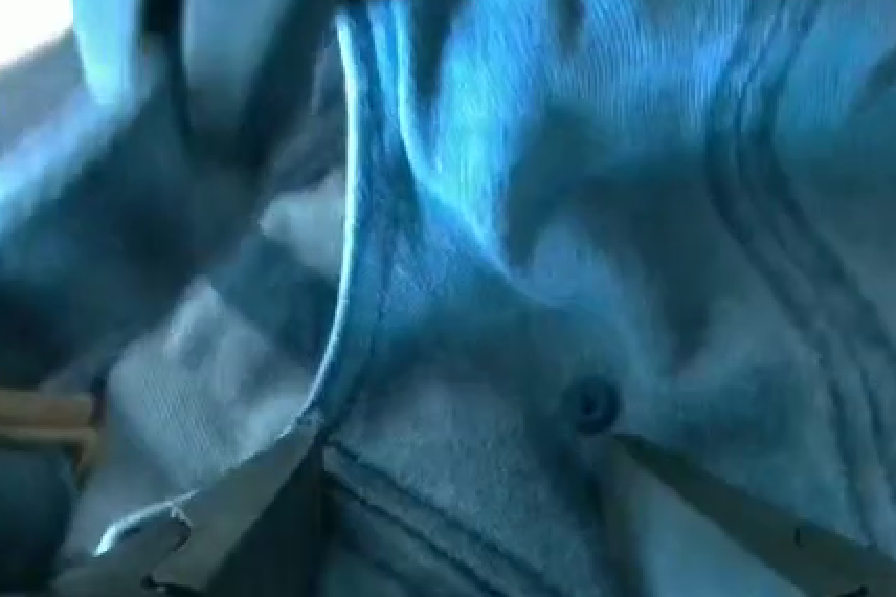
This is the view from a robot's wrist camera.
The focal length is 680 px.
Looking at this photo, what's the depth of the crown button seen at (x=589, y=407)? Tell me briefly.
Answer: Somewhere near 10.7 cm.
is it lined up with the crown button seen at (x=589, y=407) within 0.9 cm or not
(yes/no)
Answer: no
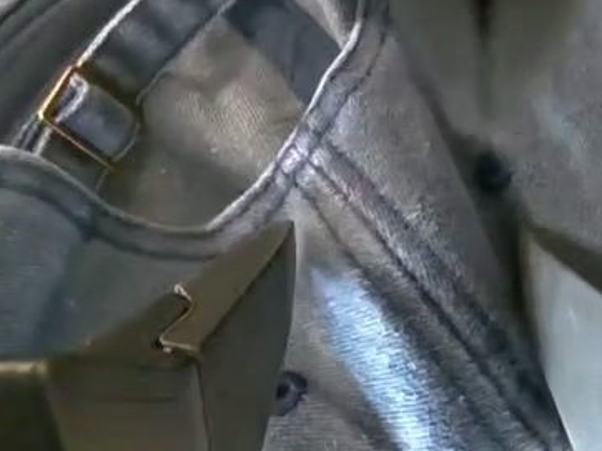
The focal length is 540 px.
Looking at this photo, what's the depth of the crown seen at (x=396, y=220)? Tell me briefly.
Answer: Somewhere near 10.5 cm.
